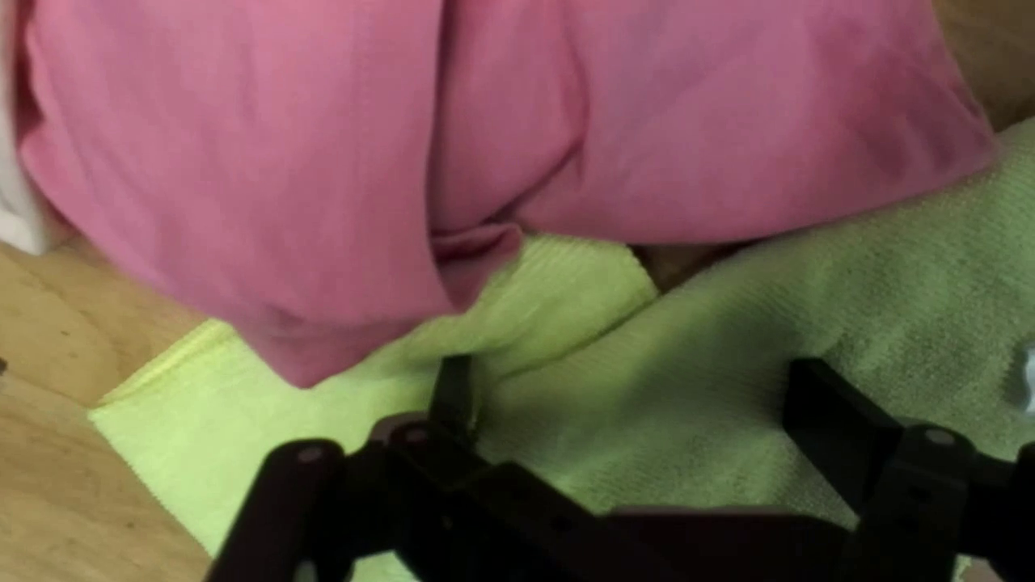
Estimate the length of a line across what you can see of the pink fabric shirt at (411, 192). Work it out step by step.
Real span ≈ 18.3 cm
Opposite edges: (44, 192), (921, 192)
Span in the image = 921 - 44 = 877 px
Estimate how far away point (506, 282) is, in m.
0.145
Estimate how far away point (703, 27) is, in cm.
12.1
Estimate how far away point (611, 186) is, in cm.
12.2
